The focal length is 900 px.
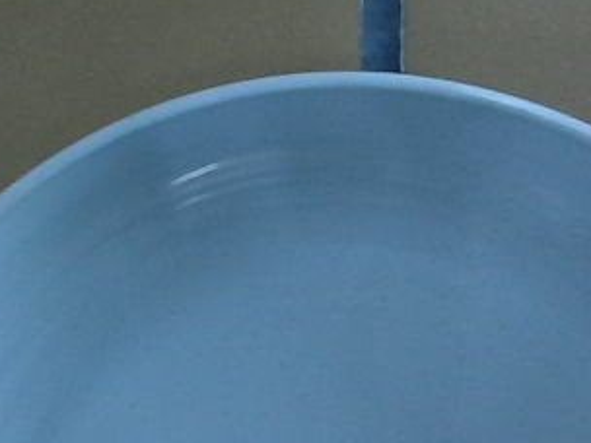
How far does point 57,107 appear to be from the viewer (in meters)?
0.20

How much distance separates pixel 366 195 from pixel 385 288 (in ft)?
0.06

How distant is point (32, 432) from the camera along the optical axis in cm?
18.1

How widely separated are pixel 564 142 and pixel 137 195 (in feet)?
0.27

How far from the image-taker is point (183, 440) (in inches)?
7.26

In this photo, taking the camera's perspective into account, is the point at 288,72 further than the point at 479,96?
Yes

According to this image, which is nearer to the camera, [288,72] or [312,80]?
[312,80]

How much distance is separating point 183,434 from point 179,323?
0.02m

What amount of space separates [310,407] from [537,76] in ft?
0.28

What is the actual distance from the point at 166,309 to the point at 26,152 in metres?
0.05

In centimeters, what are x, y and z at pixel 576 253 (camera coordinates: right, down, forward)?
(5.5, 0.6, 18.1)

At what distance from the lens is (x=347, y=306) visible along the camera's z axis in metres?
0.19

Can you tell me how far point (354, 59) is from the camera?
0.643ft

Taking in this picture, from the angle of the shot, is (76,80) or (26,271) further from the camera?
(76,80)

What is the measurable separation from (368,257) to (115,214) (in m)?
0.05

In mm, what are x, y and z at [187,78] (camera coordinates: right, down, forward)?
(-24, -32, 197)

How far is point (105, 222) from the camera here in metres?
0.18

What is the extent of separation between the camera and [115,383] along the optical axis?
18.5 centimetres

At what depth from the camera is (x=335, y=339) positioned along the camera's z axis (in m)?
0.19

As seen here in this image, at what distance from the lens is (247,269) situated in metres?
0.19

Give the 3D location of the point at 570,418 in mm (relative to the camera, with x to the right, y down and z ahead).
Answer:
(54, 39, 183)
